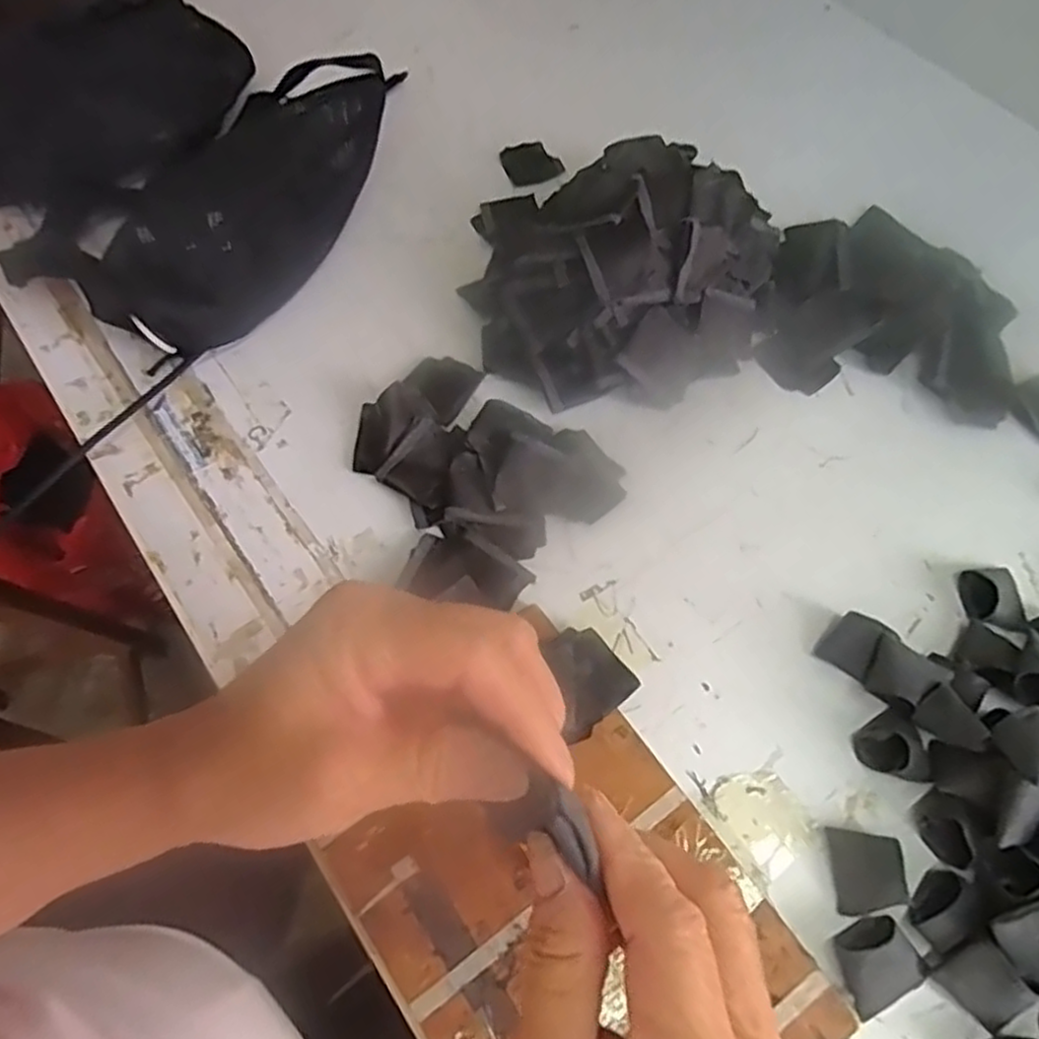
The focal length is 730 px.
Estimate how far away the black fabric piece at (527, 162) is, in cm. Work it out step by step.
Edge pixels: (504, 172), (558, 158)
Physical size ≈ 5.1 cm
Apparent size = √((558 - 504)² + (172 - 158)²) = 56 px
Depth = focal length × physical size / apparent size = 730 × 5.1 / 56 = 66.5 cm
